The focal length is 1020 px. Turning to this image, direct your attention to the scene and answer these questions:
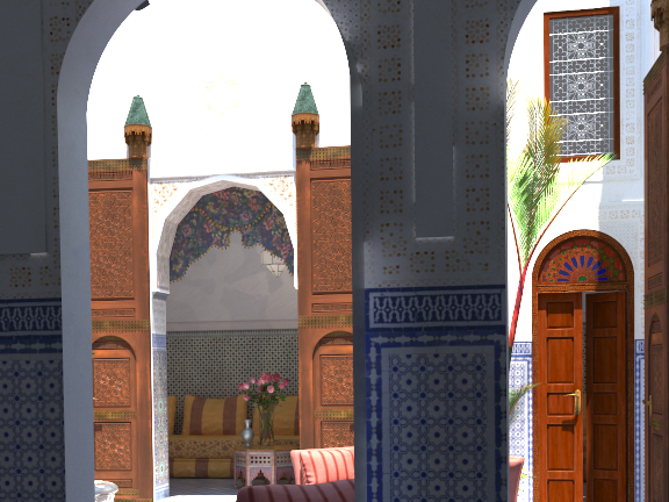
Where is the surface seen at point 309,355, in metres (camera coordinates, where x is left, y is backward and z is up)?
(0.17, -6.91, -0.71)

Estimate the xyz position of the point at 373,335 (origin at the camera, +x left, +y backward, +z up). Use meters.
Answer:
(-0.09, -2.24, -0.19)

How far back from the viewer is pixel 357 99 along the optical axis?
2.24 m

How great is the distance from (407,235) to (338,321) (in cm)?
468

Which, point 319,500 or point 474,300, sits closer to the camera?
point 474,300

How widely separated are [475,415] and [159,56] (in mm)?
5735

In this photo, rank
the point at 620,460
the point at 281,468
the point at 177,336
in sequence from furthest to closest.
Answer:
the point at 177,336 → the point at 281,468 → the point at 620,460

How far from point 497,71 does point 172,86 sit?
17.7 feet

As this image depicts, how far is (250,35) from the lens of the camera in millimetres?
7313

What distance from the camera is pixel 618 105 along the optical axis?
6.76m

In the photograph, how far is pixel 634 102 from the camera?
22.1 ft

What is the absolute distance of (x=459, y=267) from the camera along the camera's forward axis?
2.22 m

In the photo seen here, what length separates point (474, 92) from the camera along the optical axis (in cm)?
225

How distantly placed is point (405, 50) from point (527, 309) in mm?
4635

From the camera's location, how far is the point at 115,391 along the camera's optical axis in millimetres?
7157

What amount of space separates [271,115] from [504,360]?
5.24 metres

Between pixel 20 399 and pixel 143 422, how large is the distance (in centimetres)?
482

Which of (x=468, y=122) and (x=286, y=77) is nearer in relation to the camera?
(x=468, y=122)

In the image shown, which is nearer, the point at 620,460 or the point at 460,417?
the point at 460,417

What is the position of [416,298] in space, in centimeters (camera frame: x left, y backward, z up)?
(-18, -223, -10)

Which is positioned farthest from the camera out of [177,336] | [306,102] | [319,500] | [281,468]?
[177,336]

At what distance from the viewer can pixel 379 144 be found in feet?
7.49

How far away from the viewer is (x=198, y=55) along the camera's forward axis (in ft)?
24.2
